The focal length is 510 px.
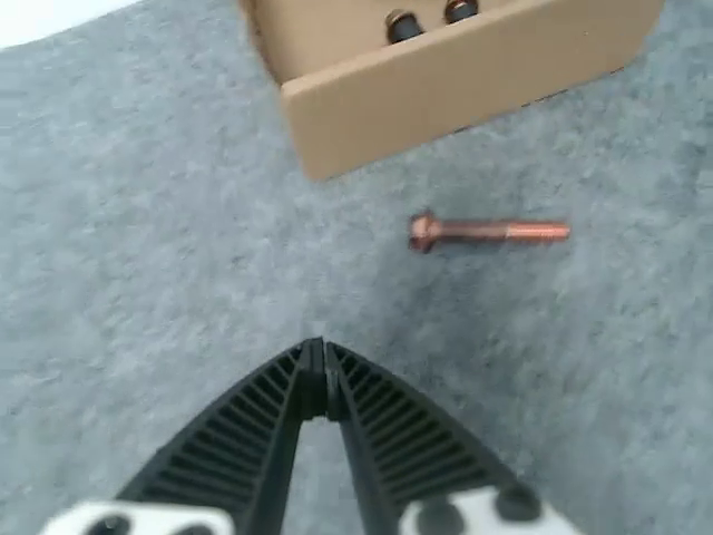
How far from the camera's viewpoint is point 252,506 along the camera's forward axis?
79mm

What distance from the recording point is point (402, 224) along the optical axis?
20.3cm

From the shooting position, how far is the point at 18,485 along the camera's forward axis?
18.6 centimetres

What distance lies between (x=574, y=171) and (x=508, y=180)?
27 mm

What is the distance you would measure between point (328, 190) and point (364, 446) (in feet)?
0.429

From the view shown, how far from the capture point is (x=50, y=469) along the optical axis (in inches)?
7.34

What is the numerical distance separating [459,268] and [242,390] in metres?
0.114

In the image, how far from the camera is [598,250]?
0.202 metres

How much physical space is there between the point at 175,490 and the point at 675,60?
25.6 cm

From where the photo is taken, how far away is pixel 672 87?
0.220 m

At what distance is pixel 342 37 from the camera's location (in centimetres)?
22.7

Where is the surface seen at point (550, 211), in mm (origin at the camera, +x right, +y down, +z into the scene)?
(83, -22, 207)

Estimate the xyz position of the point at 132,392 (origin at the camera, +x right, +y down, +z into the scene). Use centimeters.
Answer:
(-8.1, 4.8, 19.2)

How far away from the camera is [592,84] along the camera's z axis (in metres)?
0.219

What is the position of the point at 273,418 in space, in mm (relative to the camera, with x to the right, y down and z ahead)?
(-15, 31, 102)

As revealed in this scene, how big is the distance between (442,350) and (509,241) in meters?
0.052

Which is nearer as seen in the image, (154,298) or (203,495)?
(203,495)

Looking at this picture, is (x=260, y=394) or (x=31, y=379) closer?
(x=260, y=394)

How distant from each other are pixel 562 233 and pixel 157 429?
0.564ft

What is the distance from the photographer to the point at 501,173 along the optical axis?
0.693 feet
